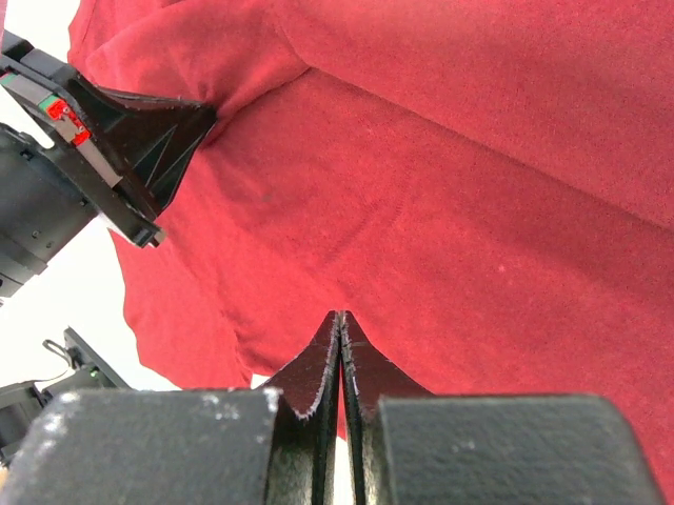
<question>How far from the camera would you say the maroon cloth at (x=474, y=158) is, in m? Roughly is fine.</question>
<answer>0.19</answer>
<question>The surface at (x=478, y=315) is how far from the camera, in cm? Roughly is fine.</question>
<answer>21</answer>
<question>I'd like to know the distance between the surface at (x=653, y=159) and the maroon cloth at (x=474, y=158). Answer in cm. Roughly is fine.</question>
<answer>7</answer>
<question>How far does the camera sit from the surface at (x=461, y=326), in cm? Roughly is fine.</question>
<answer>22</answer>
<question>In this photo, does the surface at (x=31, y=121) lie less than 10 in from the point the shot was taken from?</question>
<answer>yes</answer>
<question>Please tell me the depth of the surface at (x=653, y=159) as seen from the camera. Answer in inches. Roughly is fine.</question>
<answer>6</answer>
